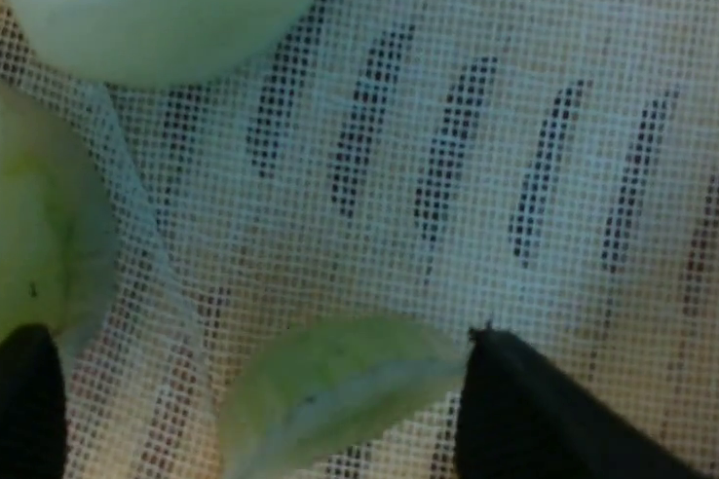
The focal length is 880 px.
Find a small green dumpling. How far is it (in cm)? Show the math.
Position in the image: (331, 389)
Edge pixels: (219, 445), (436, 329)
Apparent size = sqrt((436 - 219)^2 + (445 - 329)^2) = 246 px
Real size: about 3.7 cm
Depth = focal length * real size / apparent size = 880 * 3.7 / 246 = 13.2 cm
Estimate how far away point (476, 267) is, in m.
0.137
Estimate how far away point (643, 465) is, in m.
0.081
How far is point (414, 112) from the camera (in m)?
0.138
